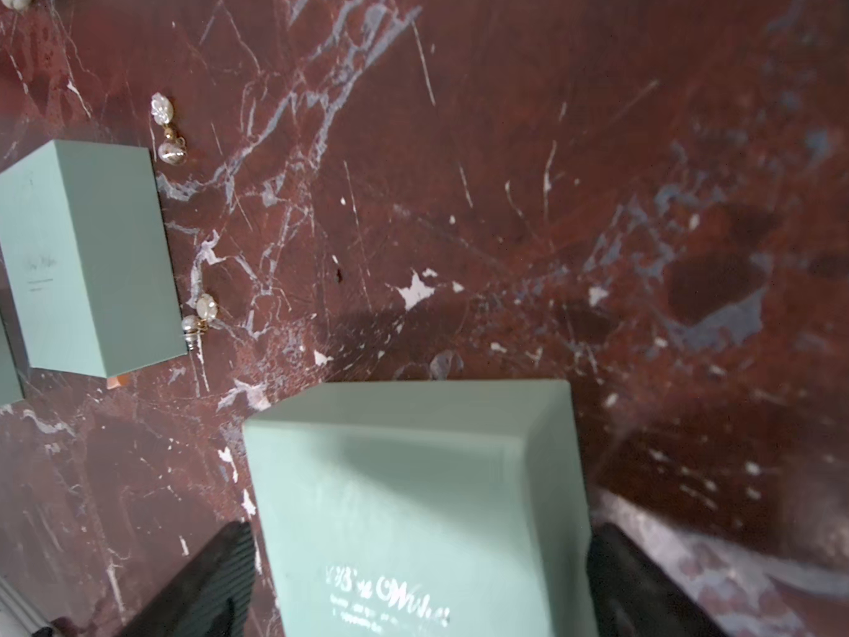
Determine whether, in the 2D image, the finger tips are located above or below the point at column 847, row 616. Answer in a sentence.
In the 2D image, the finger tips are above the point at column 847, row 616.

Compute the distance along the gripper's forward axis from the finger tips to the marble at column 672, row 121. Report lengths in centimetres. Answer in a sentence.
Ignoring sideways offset, the marble at column 672, row 121 is ahead of the fingertips along the tool axis by 3.2 cm.

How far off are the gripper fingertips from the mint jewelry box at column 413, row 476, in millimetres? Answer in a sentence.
The gap between the jaw tips and the mint jewelry box at column 413, row 476 is about 16 mm.

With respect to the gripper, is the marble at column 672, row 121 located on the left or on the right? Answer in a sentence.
From the hand's current position, the marble at column 672, row 121 is to the right.

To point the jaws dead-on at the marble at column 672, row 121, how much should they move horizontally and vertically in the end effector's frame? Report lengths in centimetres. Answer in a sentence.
The alignment correction needed for the marble at column 672, row 121 in the gripper's frame is 5.3 cm to the right and 8.0 cm up.

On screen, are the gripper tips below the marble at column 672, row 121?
Yes.

